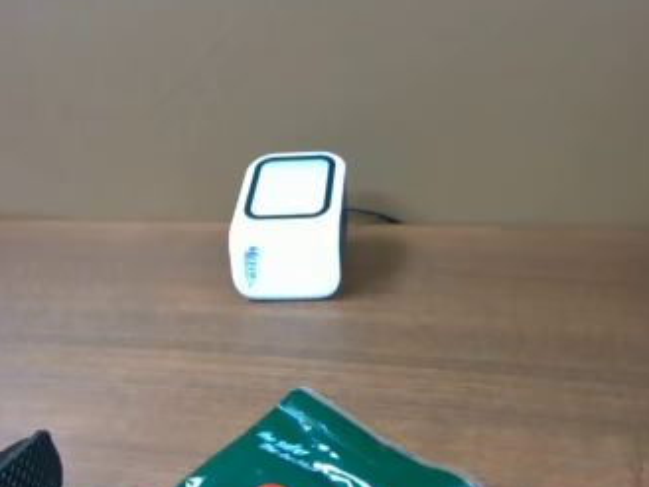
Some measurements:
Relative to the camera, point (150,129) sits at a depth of 671 mm.
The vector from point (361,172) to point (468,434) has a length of 327 mm.
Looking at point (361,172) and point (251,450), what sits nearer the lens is point (251,450).
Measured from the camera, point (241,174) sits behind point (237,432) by 281 mm.
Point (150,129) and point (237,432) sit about 387 mm from each other.
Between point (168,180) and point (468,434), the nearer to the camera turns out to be point (468,434).
